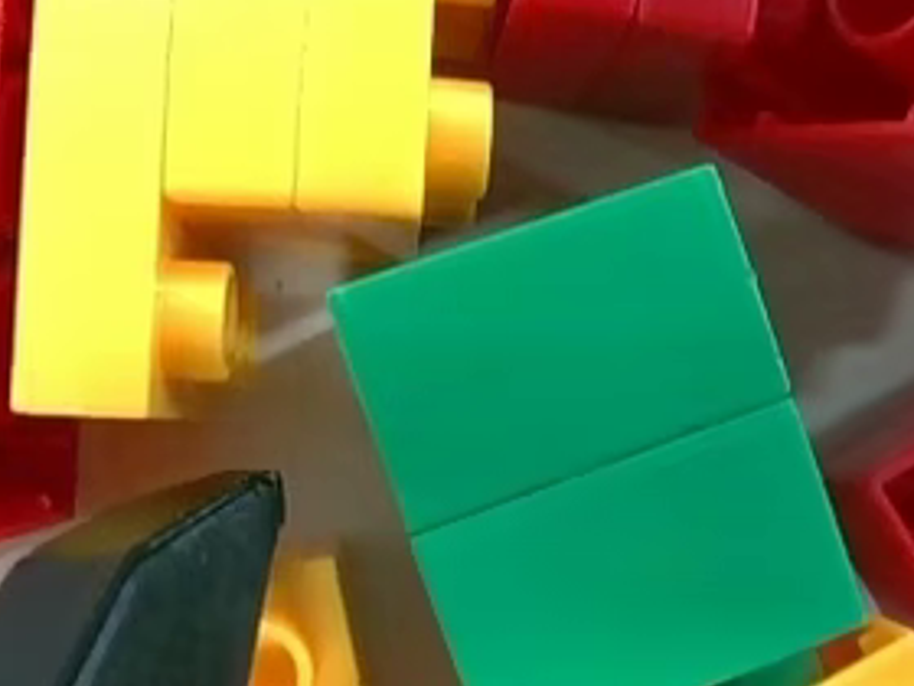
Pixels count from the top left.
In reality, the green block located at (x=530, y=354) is 1.8 cm wide.
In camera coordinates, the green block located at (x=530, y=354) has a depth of 9.5 cm.
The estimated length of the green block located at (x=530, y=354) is 3.0 cm.
